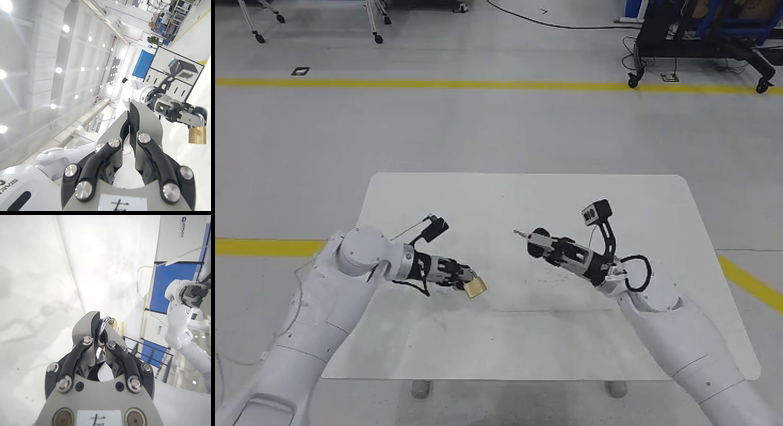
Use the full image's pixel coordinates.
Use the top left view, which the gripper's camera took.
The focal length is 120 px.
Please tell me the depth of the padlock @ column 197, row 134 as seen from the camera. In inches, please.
9 inches

